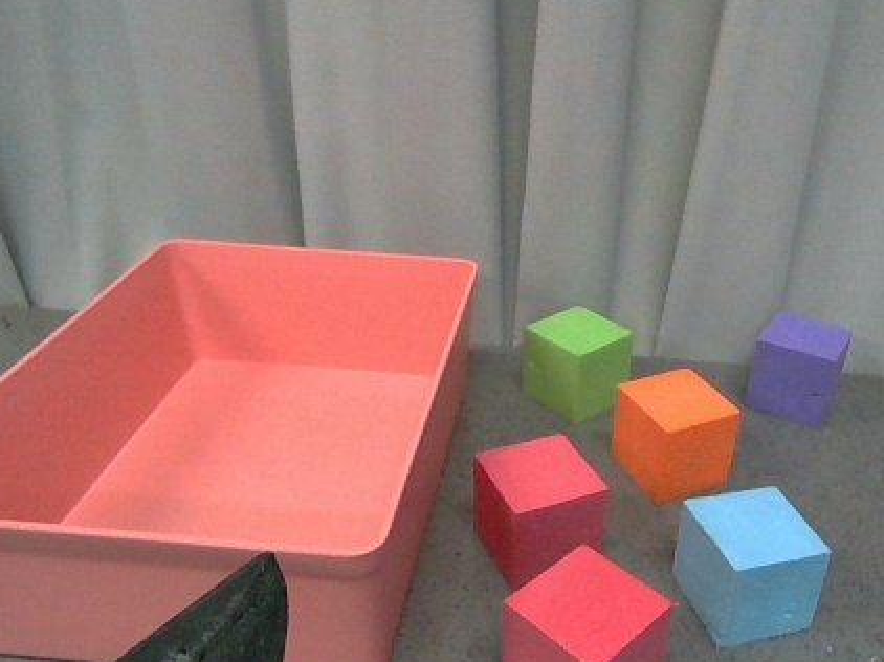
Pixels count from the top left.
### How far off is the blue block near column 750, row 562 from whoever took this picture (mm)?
Somewhere near 432 mm.

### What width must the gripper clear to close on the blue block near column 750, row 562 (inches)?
3.5 in

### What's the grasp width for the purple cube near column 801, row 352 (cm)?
6.4 cm, roughly.

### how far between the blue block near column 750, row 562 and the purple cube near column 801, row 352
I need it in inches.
I get 9.7 in.

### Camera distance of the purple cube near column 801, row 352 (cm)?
Close to 62.6 cm.

